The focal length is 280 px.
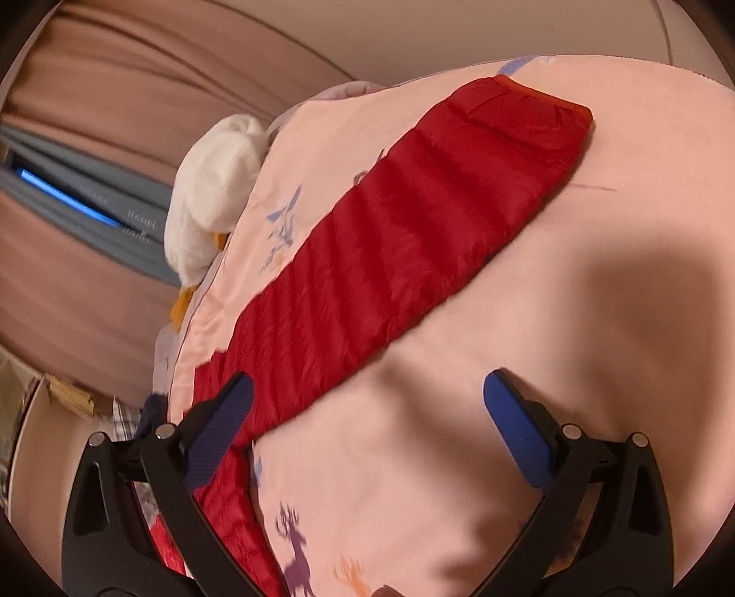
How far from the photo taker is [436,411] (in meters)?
0.115

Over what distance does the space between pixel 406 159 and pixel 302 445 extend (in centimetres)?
21.1

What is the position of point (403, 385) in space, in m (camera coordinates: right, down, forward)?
(0.017, 0.047, 0.134)

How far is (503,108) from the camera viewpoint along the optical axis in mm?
109

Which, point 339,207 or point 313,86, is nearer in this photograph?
point 339,207

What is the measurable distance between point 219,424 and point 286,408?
0.124 m

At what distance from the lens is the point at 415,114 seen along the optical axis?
224 millimetres

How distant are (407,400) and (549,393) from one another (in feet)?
0.227

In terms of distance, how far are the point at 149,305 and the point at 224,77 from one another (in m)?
1.169

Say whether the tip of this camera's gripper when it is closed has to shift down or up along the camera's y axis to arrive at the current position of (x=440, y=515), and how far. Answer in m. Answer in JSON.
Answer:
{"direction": "down", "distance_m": 0.058}

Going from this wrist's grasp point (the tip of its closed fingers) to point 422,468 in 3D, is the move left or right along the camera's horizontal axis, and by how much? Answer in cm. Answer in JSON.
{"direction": "right", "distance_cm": 2.3}

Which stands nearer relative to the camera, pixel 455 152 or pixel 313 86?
pixel 455 152

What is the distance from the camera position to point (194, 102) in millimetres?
829

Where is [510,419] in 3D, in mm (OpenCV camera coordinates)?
(48, 43, 80)

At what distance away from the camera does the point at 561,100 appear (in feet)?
0.318

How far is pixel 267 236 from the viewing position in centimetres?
50.1

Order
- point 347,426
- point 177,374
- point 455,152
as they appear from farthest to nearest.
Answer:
point 177,374, point 347,426, point 455,152

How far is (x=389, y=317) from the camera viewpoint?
140 millimetres

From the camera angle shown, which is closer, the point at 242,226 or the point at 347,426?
the point at 347,426

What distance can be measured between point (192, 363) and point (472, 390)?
0.715 meters

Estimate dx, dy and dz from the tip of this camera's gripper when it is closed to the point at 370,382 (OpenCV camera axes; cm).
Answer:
(0.0, 1.5, 2.4)

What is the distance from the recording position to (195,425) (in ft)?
0.219

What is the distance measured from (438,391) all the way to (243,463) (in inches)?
9.63

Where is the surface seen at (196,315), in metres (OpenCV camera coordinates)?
(-0.406, 0.056, 0.576)

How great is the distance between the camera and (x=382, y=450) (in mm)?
128

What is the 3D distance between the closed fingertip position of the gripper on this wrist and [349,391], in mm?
44

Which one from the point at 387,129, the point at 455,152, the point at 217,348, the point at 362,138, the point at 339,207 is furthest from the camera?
the point at 217,348
